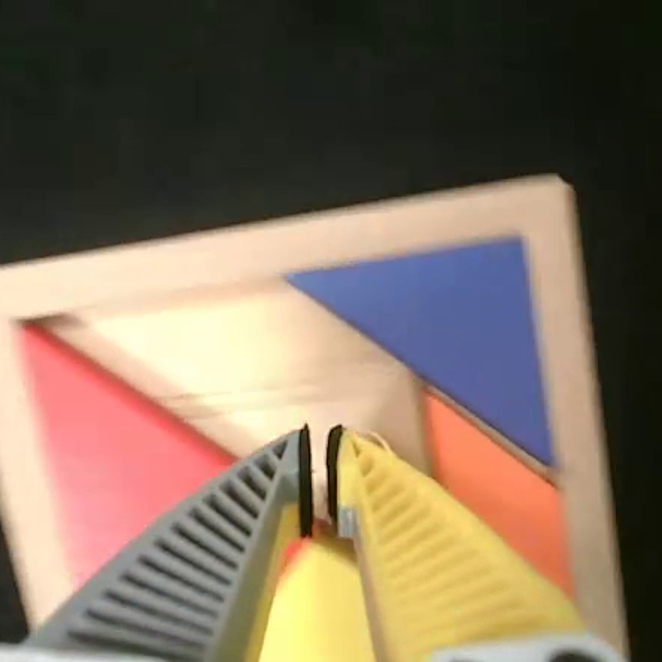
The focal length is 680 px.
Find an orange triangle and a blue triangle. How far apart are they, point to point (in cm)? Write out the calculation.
Orange triangle: at (510, 495), depth: about 14.7 cm
Blue triangle: at (451, 312), depth: about 14.0 cm
Gap in the image plane: about 4.2 cm
Depth gap = 14.7 - 14.0 = 0.7 cm
Total distance = sqrt(gap in the image plane^2 + depth gap^2) = sqrt(4.2^2 + 0.7^2) = 4.3 cm
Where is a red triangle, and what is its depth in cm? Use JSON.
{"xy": [125, 461], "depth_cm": 13.6}
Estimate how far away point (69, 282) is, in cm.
13.3
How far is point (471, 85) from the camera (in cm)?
13.8
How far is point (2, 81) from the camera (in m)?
0.130
